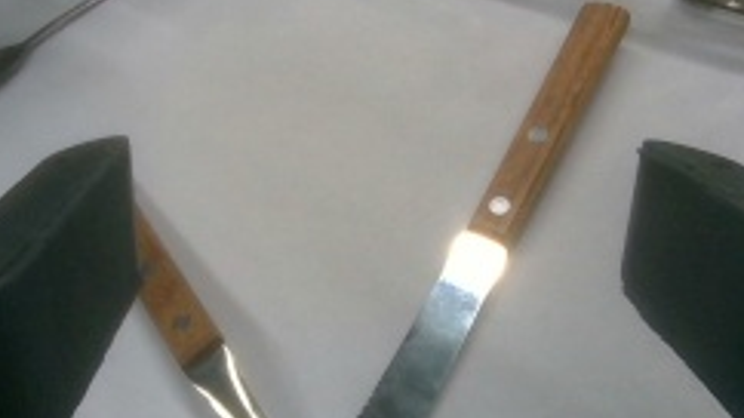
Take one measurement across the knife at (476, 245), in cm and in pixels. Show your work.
True size ≈ 1.5 cm
Endpoints: (459, 236), (505, 261)
Size in pixels = √((505 - 459)² + (261 - 236)²) = 52 px
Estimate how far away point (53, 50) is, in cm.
32.6
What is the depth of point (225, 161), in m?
0.245
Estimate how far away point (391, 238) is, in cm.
20.5
